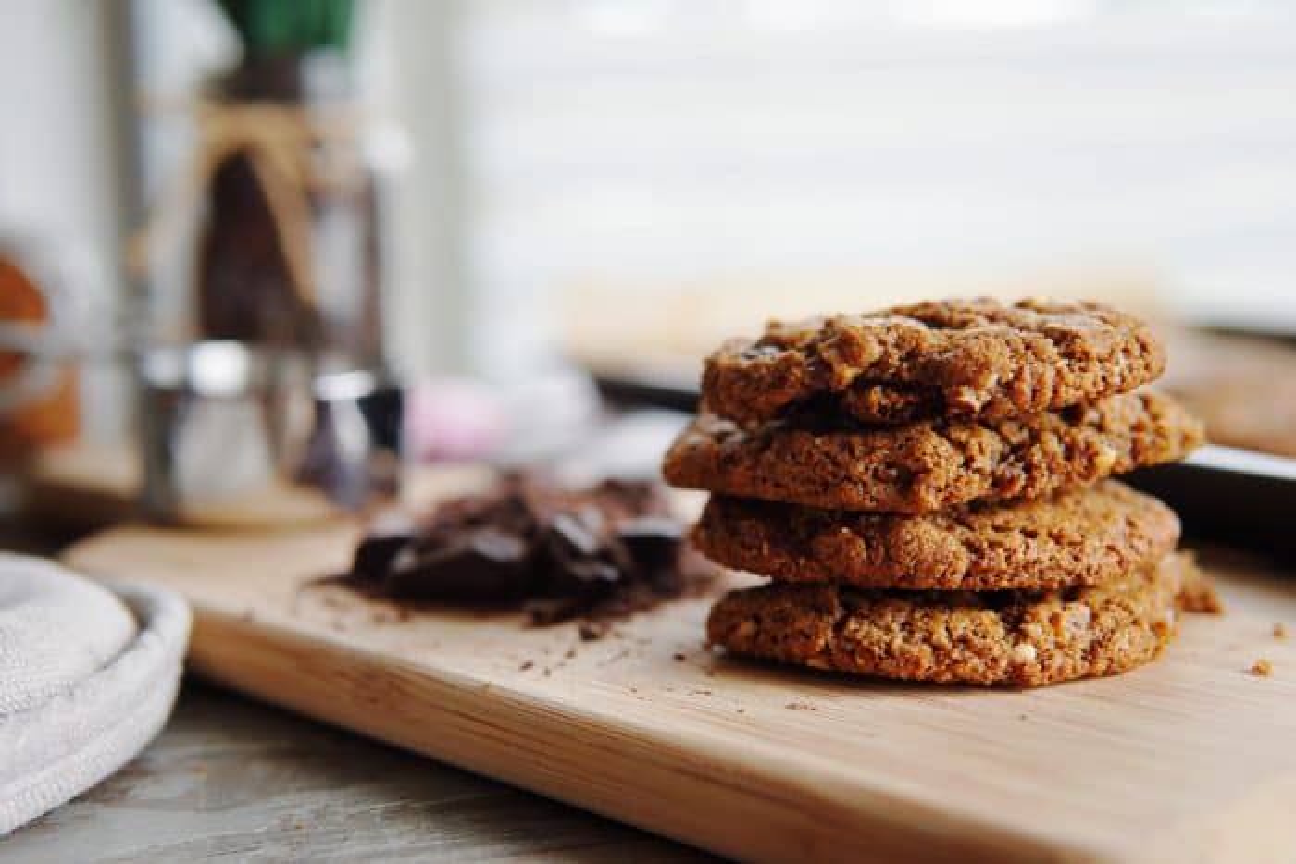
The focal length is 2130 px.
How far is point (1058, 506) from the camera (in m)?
0.366
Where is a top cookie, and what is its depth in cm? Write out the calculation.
Pixel: (935, 361)
Opposite edges: (702, 376), (1161, 346)
Span in pixels = √((1161 − 702)² + (376 − 346)²) = 460 px
True span ≈ 7.7 cm
Depth = focal length × true span ÷ span in pixels = 2130 × 7.7 ÷ 460 = 35.7 cm
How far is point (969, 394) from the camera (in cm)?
34.7
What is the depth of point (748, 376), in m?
0.363
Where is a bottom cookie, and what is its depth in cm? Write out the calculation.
Pixel: (959, 628)
Opposite edges: (708, 635), (1174, 624)
Span in pixels = √((1174 − 708)² + (635 − 624)²) = 466 px
True span ≈ 7.8 cm
Depth = focal length × true span ÷ span in pixels = 2130 × 7.8 ÷ 466 = 35.7 cm
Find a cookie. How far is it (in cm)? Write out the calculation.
Pixel: (930, 456)
Opposite edges: (663, 470), (1200, 437)
Span in pixels = √((1200 − 663)² + (470 − 437)²) = 538 px
True span ≈ 9.0 cm
Depth = focal length × true span ÷ span in pixels = 2130 × 9.0 ÷ 538 = 35.6 cm
